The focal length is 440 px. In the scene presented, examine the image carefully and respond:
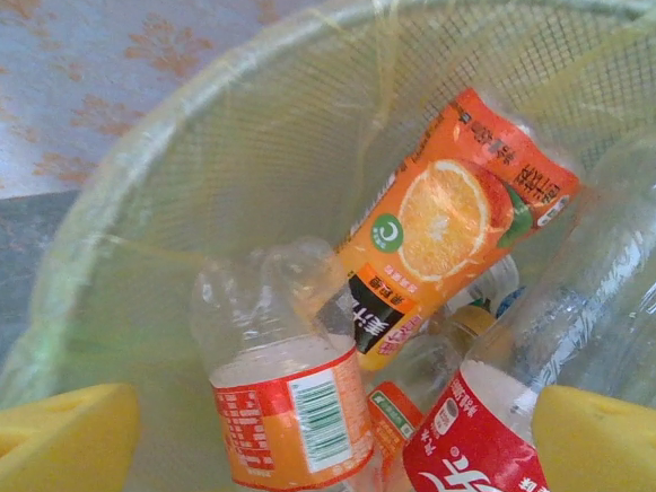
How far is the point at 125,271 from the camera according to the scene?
12.8 cm

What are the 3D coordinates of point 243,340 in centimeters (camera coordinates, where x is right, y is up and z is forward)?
(-3.0, -3.4, 15.9)

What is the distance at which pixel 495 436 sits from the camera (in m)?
0.15

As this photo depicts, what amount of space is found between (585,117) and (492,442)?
138 mm

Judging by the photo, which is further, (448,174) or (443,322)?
(443,322)

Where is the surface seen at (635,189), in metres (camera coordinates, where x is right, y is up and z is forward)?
(0.108, 0.020, 0.152)

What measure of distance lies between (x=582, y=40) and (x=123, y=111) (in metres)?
0.32

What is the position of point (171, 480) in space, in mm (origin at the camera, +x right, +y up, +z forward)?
(-50, -74, 141)

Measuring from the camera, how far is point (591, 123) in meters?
0.19

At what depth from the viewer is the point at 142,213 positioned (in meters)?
0.13

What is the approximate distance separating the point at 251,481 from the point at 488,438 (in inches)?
3.40

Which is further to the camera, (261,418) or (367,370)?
(367,370)

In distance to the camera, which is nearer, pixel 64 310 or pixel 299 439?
pixel 64 310

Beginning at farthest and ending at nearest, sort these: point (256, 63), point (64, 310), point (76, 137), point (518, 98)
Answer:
point (76, 137), point (518, 98), point (256, 63), point (64, 310)

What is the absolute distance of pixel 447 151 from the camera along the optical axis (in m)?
0.16

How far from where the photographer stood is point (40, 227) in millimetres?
433

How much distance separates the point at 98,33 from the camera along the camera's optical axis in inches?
11.09

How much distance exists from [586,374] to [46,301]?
0.17 meters

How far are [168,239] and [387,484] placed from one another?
0.14 meters

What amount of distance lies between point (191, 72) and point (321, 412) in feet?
0.88

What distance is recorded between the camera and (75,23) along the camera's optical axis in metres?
0.27

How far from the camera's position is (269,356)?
0.515 feet

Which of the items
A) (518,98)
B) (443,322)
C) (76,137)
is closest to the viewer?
(518,98)
